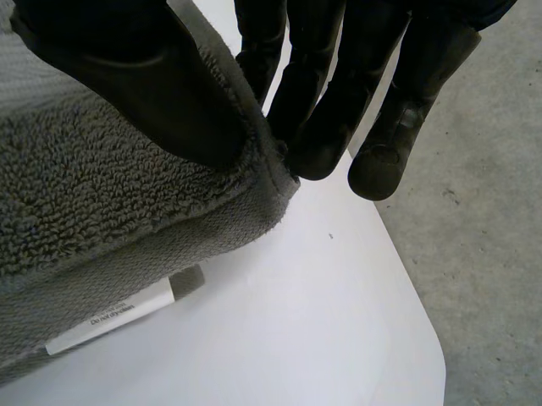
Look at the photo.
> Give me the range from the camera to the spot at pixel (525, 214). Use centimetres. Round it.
About 44 cm
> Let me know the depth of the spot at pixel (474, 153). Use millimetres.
About 458 mm
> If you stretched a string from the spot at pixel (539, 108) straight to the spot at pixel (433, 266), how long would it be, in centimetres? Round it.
About 25 cm
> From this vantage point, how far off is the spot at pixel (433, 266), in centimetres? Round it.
About 51 cm
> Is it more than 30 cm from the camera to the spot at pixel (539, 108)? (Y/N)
Y
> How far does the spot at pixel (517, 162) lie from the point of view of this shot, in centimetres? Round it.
About 44 cm
